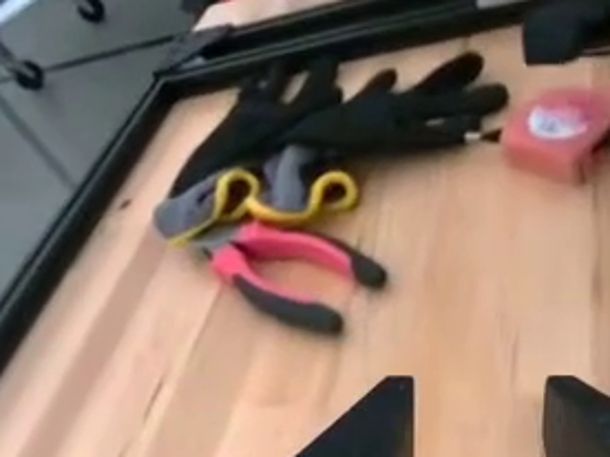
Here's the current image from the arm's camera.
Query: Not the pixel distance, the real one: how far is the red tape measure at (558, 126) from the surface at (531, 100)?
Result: 3 centimeters.
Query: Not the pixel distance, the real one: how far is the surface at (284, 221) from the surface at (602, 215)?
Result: 18 centimeters.
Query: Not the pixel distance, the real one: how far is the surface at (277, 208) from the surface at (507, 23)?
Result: 24 centimeters.
